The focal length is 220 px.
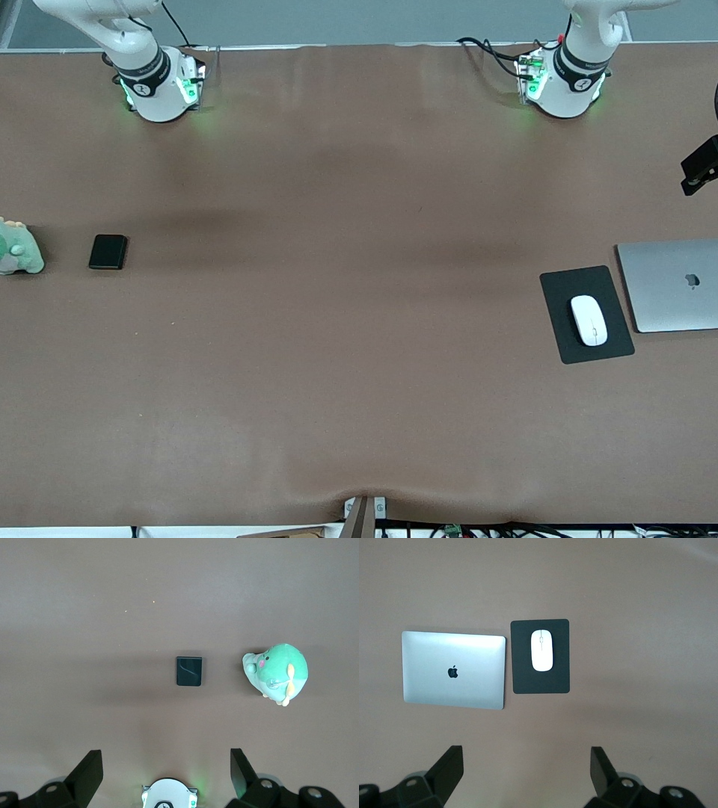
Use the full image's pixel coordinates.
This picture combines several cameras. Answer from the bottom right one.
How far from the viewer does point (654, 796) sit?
10.3 centimetres

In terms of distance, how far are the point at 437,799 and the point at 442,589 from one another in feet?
2.099

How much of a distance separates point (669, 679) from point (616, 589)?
29.0 centimetres

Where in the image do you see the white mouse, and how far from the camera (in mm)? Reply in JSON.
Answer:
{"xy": [541, 649], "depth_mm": 593}

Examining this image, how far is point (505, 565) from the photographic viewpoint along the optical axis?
1.935 ft

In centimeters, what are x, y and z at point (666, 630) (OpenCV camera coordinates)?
(34.5, -12.4, 59.1)

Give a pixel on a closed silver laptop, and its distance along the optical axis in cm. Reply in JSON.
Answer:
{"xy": [454, 670], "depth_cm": 62.7}

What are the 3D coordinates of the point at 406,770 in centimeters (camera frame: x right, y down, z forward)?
(-42.4, 30.0, 68.5)

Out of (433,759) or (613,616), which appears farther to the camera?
(433,759)

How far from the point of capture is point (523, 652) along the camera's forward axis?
618 millimetres

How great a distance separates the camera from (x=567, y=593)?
592 millimetres

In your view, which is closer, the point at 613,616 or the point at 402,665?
the point at 613,616

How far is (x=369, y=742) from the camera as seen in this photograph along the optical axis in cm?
67.9

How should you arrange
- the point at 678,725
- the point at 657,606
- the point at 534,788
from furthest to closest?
the point at 534,788
the point at 678,725
the point at 657,606

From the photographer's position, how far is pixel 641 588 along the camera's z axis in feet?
1.905

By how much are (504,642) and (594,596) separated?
0.278 meters

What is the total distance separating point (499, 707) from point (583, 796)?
378 millimetres

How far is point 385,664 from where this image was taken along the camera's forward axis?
2.109 feet

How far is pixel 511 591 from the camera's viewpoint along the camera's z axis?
1.962ft
